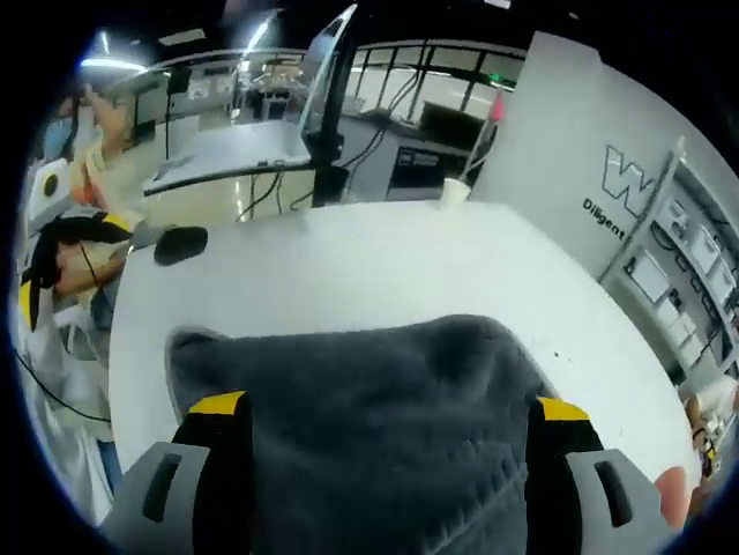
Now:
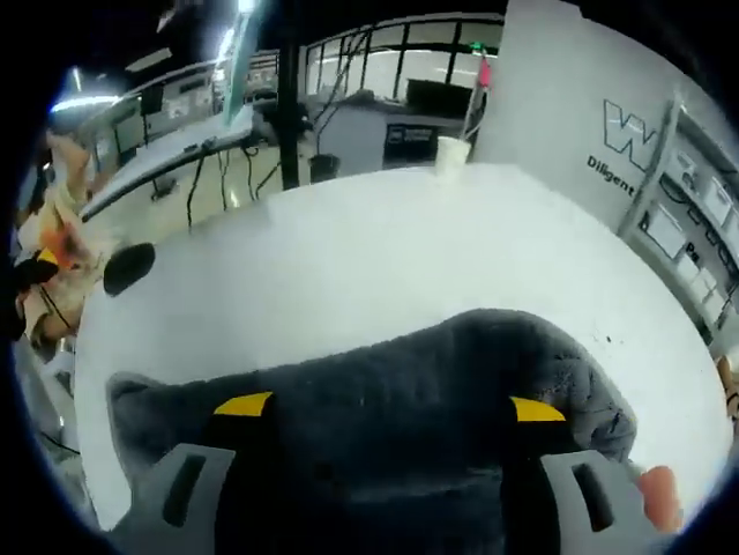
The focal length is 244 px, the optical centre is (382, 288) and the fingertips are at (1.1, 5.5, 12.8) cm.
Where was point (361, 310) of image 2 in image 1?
[373, 306]
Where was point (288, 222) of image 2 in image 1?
[321, 233]
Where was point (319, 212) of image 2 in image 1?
[347, 228]
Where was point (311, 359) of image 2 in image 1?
[336, 332]
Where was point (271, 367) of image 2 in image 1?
[309, 333]
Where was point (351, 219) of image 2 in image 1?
[372, 240]
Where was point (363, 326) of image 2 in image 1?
[371, 317]
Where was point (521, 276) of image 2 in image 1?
[493, 298]
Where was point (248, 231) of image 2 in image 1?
[289, 235]
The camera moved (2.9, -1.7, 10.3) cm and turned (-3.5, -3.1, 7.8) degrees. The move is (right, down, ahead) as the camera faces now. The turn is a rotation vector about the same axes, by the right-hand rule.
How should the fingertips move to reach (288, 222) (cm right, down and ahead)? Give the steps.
In image 1: (321, 233)
Lens distortion: too large to triangulate
Estimated depth ≈ 29.3 cm
Right of the camera ≈ -12.2 cm
Down from the camera ≈ -8.6 cm
From the fingertips = (right, down, depth) − fingertips = (-12.2, -8.6, 29.3) − (1.1, 5.5, 12.8) = (-13.3, -14.1, 16.5) cm
If I closed now, would that point be between the fingertips? no
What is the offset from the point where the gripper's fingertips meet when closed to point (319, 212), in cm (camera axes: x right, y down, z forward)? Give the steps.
In image 1: (347, 228)
Lens distortion: too large to triangulate
Estimated depth ≈ 31.7 cm
Right of the camera ≈ -8.7 cm
Down from the camera ≈ -10.6 cm
From the fingertips = (right, down, depth) − fingertips = (-8.7, -10.6, 31.7) − (1.1, 5.5, 12.8) = (-9.8, -16.1, 18.9) cm
If I closed now, would that point be between the fingertips? no
